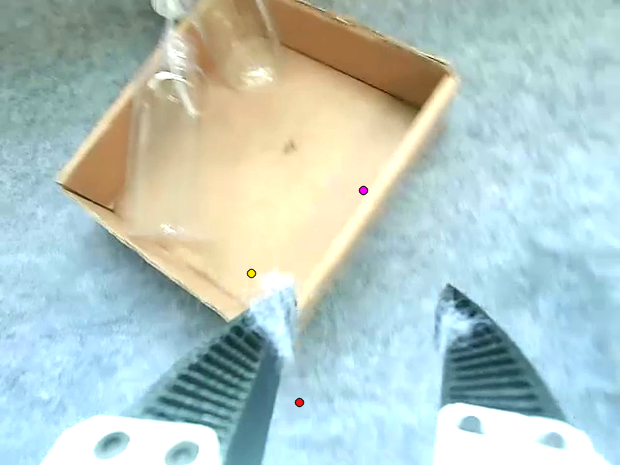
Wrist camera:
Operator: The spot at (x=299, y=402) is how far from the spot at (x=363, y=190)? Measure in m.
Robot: about 0.116 meters
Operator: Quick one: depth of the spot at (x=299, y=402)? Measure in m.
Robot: about 0.221 meters
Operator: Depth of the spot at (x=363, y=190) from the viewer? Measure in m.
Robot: about 0.240 meters
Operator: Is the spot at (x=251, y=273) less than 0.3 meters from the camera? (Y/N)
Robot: Y
